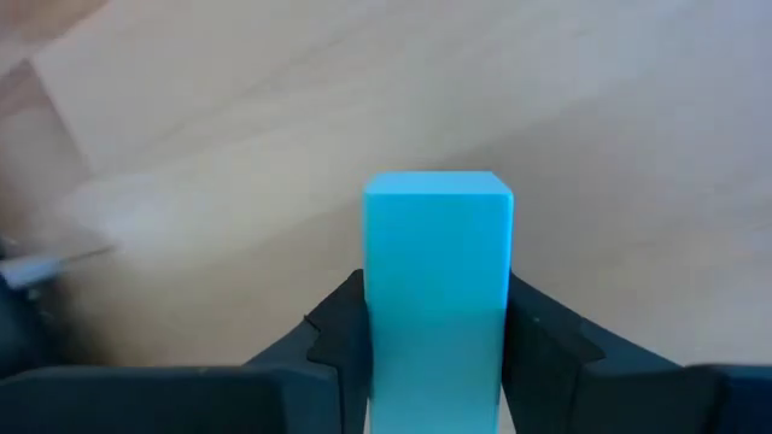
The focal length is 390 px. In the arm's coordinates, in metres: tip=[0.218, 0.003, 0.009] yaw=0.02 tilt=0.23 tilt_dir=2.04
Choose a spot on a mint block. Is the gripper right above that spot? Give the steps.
Mint block: pixel (438, 259)
Where the gripper would land: (425, 289)
Gap right in the image ≈ 0.002 m
Gap up in the image ≈ 0.016 m
Image right, in the arm's axes = (cos(yaw), sin(yaw)) = (cos(0.02), sin(0.02)) = (1.000, 0.020)
Image up, in the arm's axes = (-sin(yaw), cos(yaw)) = (-0.020, 1.000)
Move = gap right × image right + gap up × image up = 0.002 × (1.000, 0.020) + 0.016 × (-0.020, 1.000) = (0.002, 0.016) m
Goal = tip + move = (0.218, 0.003) + (0.002, 0.016) = (0.220, 0.019) m
Distance to move = √(0.002² + 0.016²) = 0.016 m
Lined up (within 0.02 m)? 0.016 < 0.02, so yes
